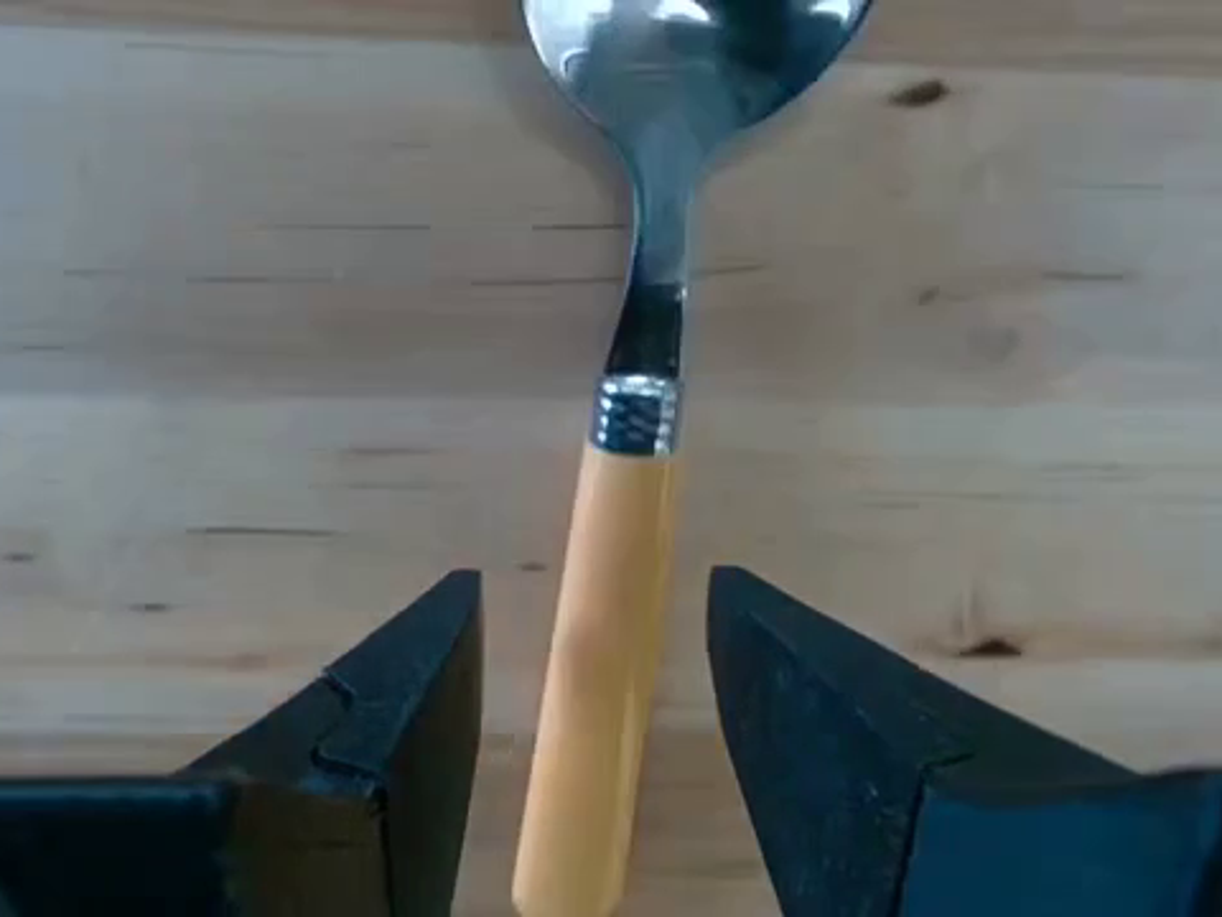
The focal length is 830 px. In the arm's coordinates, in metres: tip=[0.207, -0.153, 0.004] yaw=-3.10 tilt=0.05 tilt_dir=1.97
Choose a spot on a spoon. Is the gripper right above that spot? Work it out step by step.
Spoon: at (637, 383)
Where the gripper would land: (600, 559)
Gap right in the image ≈ 0.004 m
Gap up in the image ≈ 0.026 m
Image right, in the arm's axes = (cos(yaw), sin(yaw)) = (cos(-3.10), sin(-3.10)) = (-0.999, -0.042)
Image up, in the arm's axes = (-sin(yaw), cos(yaw)) = (0.042, -0.999)
Move = gap right * image right + gap up * image up = 0.004 * (-0.999, -0.042) + 0.026 * (0.042, -0.999) = (-0.003, -0.026) m
Target = tip + move = (0.207, -0.153) + (-0.003, -0.026) = (0.204, -0.179) m
Length of the move = sqrt((-0.003)^2 + (-0.026)^2) = 0.026 m
Lined up (within 0.02 m)? 0.026 >= 0.02, so no
